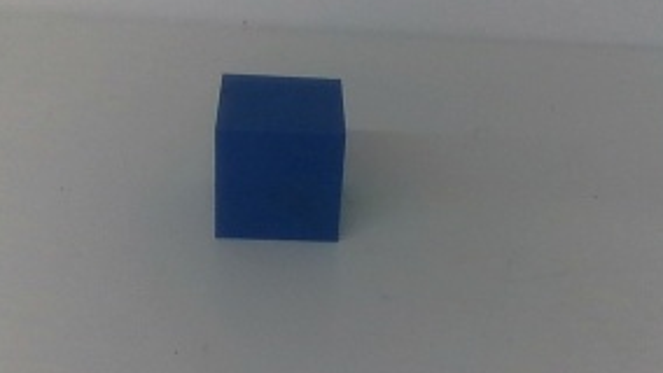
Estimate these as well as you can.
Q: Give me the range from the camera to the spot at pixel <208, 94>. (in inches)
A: 22.0 inches
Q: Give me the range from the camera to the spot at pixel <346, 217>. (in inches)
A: 18.0 inches
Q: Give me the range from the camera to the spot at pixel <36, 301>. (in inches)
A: 15.6 inches
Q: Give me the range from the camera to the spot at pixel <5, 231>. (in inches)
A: 17.1 inches
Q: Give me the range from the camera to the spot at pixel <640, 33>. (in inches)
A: 25.0 inches
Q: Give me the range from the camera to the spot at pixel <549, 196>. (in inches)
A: 19.0 inches
